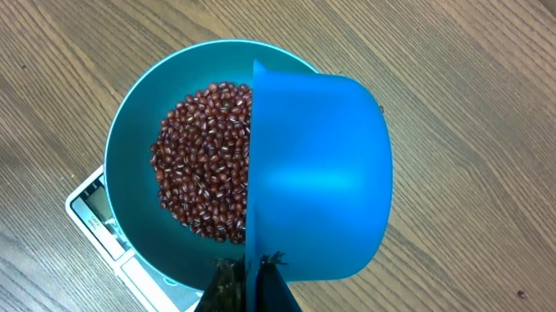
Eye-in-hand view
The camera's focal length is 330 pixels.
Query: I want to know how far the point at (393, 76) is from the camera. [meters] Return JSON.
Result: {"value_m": 0.329}
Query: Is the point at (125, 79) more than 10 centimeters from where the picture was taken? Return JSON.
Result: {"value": true}
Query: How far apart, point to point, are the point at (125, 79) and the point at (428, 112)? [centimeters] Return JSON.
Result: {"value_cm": 29.3}
